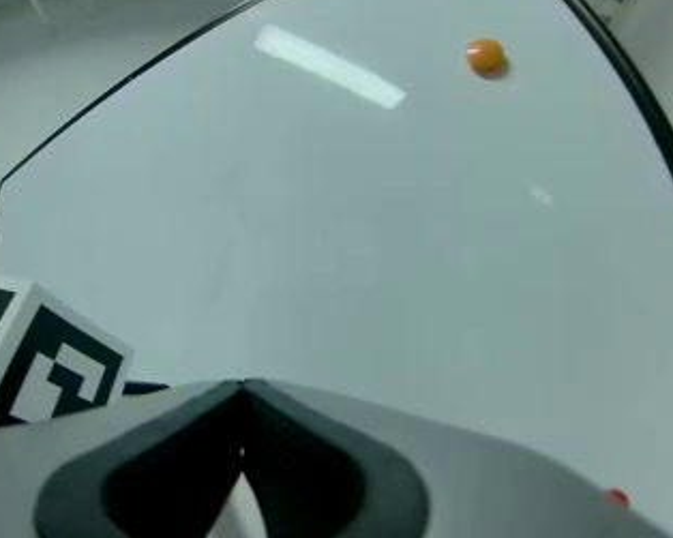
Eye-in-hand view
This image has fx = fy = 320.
Between point x=262, y=174 and point x=311, y=371, the one lying at greater depth is point x=262, y=174.
The small orange magnet at pixel x=485, y=58 appears at a camera distance of 22cm.
Point x=382, y=333 and point x=286, y=88 differ in depth, and the closer of them is point x=382, y=333.
